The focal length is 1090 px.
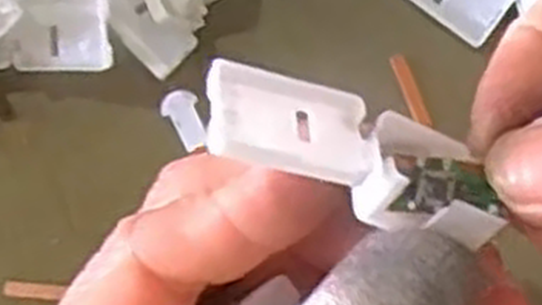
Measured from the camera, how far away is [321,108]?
0.609ft

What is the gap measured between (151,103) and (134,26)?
2.3 cm

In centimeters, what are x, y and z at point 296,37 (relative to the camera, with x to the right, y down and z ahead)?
(0.7, -3.1, 29.8)

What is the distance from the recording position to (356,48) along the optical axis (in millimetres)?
296

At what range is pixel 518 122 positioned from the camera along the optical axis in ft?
0.598

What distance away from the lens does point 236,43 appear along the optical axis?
298 mm

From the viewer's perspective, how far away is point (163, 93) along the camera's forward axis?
29.5 cm

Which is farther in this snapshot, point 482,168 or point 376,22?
point 376,22

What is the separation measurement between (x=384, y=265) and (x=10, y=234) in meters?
0.135

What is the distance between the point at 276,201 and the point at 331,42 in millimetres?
119

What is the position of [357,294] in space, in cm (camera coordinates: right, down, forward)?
(1.5, 2.4, 18.3)

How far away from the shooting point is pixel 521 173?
0.584 ft

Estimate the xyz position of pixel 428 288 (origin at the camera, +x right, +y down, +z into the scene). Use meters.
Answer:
(0.026, 0.023, 0.181)

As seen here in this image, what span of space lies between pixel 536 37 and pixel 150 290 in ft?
0.264

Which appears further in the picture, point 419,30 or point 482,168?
point 419,30

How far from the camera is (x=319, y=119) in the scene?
7.26 inches

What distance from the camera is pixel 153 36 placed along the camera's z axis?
0.284 m

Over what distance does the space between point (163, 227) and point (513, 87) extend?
0.065 meters

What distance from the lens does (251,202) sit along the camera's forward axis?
7.27 inches
